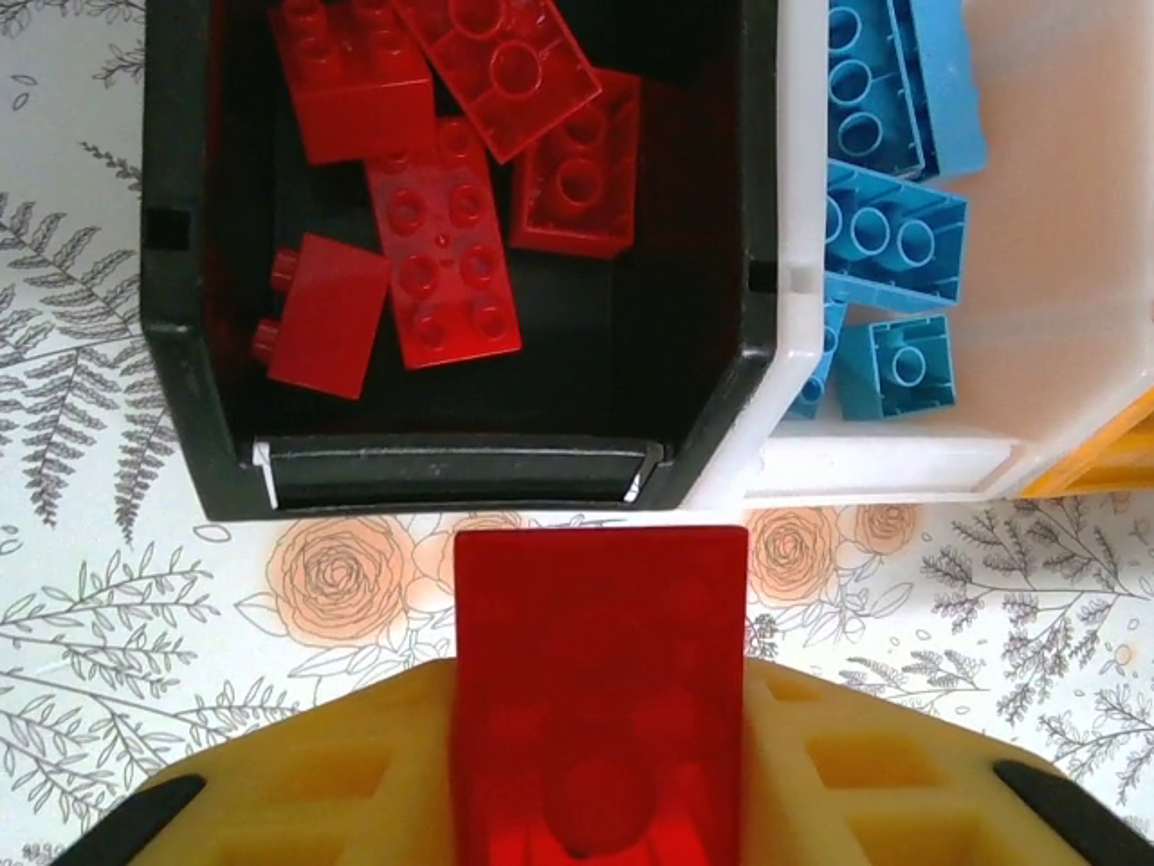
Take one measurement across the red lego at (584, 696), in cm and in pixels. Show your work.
Real size ≈ 3.1 cm
Endpoints: (457, 696), (741, 696)
Apparent size = 741 − 457 = 284 px
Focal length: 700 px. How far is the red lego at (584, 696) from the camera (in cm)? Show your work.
Depth = focal length × real size ÷ apparent size = 700 × 3.1 ÷ 284 = 7.6 cm
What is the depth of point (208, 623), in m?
0.190
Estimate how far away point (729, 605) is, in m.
0.078
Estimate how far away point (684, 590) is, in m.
0.077
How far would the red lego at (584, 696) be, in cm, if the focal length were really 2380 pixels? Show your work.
Depth = focal length × real size ÷ apparent size = 2380 × 3.1 ÷ 284 = 26.0 cm
